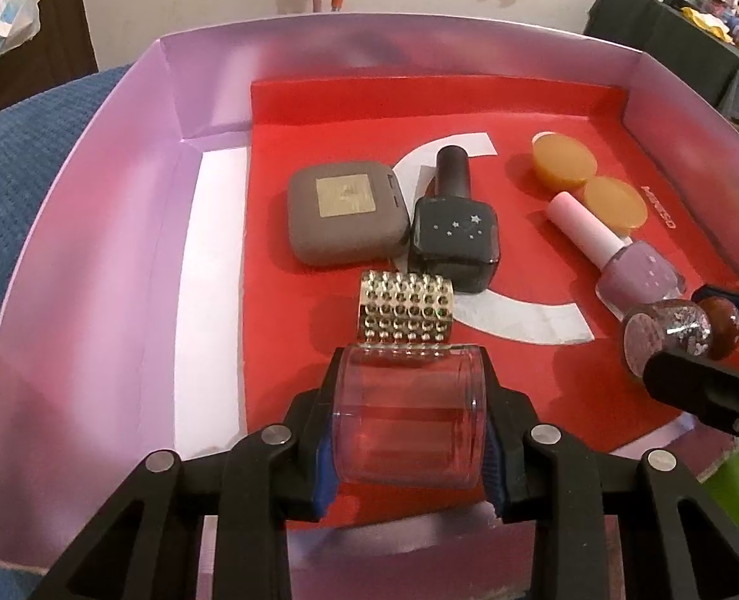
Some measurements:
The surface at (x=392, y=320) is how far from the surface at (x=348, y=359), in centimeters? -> 3.0
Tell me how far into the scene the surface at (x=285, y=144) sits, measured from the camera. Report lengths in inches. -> 7.8
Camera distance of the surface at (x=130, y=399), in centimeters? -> 12.1
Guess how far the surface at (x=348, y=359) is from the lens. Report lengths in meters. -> 0.100
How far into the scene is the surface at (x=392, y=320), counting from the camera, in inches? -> 5.0
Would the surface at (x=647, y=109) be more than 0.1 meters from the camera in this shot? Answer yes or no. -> yes
